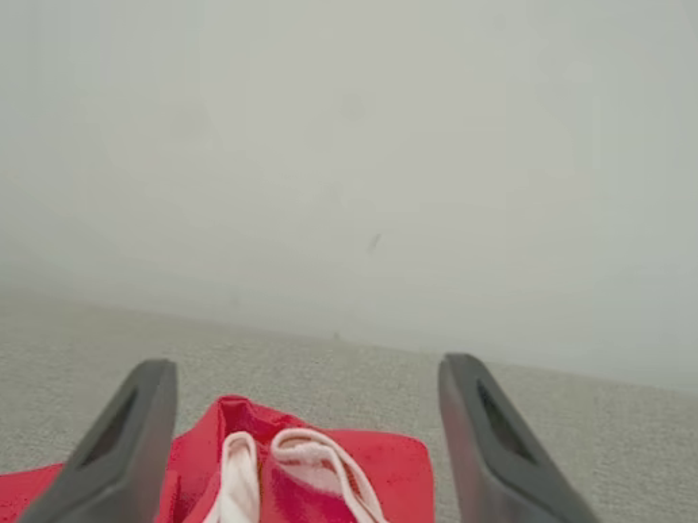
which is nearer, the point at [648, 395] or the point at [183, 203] The point at [648, 395].
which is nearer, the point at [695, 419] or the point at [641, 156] The point at [695, 419].
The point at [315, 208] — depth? 513 mm.
